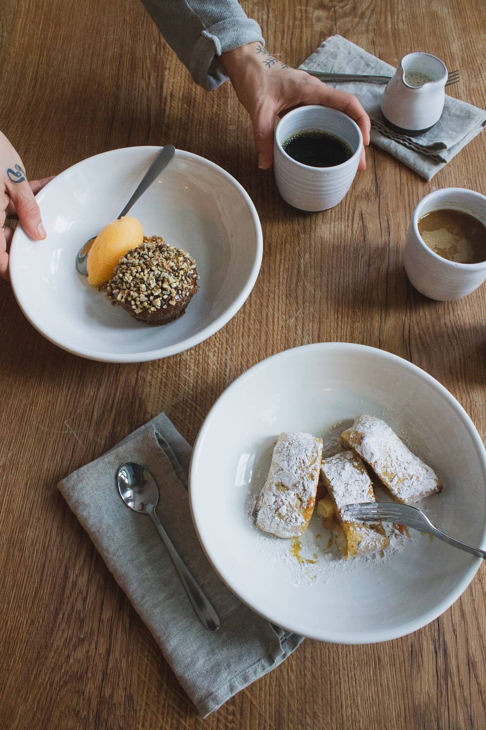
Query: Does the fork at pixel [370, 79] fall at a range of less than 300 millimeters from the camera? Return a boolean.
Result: false
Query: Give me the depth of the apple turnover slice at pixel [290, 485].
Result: 477 millimeters
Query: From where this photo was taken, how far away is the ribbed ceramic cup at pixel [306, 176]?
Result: 560 millimeters
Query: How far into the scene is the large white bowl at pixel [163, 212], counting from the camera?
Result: 609 millimeters
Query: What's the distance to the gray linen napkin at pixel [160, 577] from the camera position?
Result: 481 millimeters
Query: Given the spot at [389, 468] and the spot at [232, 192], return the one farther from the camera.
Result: the spot at [232, 192]
